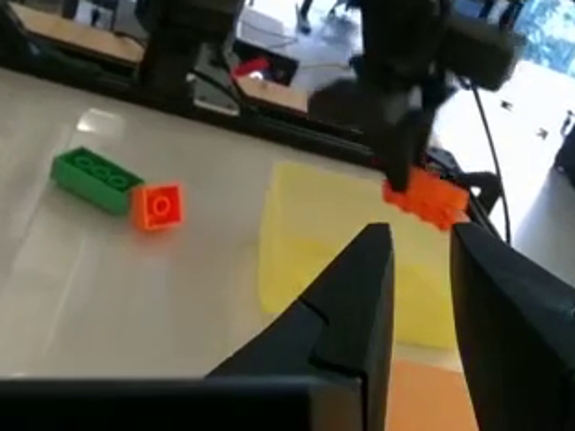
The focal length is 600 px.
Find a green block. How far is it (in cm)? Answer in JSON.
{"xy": [87, 174], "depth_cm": 45.9}
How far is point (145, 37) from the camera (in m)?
0.632
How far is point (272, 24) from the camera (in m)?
3.647
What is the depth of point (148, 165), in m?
0.542
